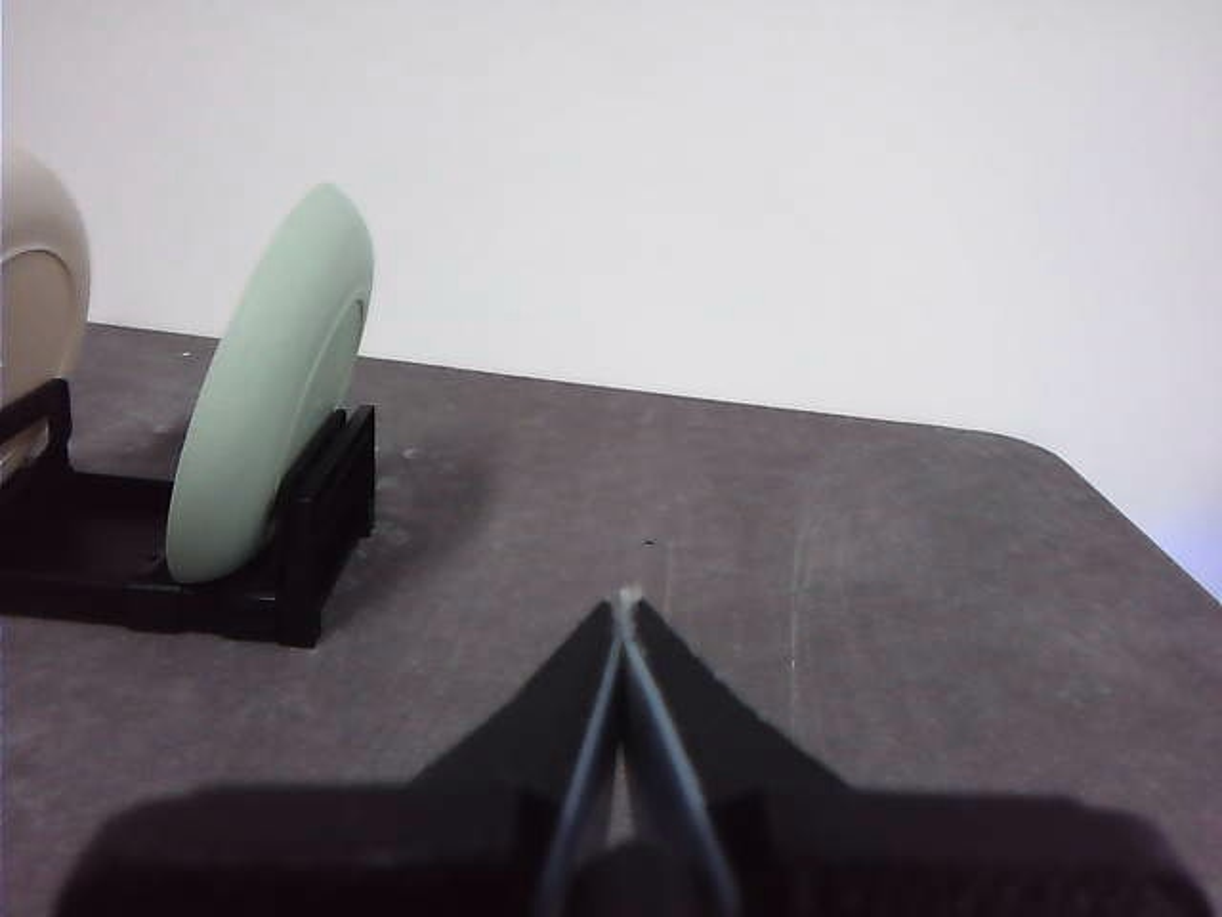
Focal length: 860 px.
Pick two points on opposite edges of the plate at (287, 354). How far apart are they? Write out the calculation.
Real size ≈ 18.1 cm
Edges: (181, 582), (356, 210)
Apparent size = √((356 − 181)² + (582 − 210)²) = 411 px
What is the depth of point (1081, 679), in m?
0.461
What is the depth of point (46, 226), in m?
0.393
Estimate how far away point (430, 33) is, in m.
0.686
